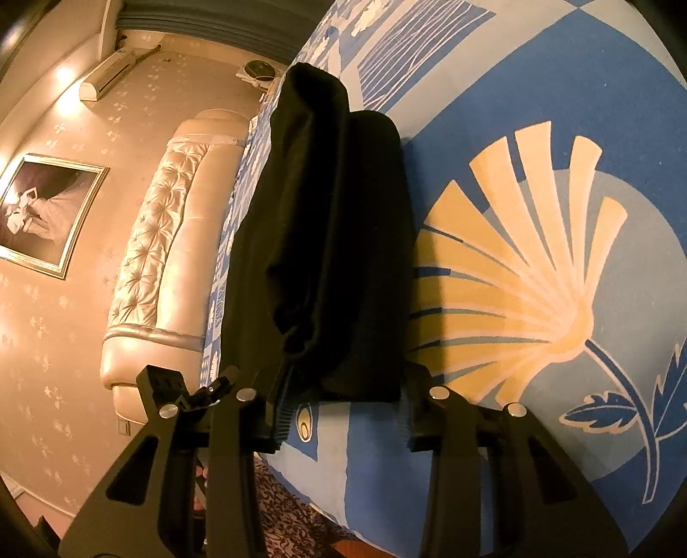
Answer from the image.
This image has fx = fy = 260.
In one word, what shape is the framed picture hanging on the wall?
Rectangular
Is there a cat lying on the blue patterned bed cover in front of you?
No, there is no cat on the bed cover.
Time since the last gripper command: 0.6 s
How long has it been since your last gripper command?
0.6 s
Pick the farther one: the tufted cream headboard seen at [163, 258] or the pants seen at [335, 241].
tufted cream headboard
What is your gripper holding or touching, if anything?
A folded black cloth item
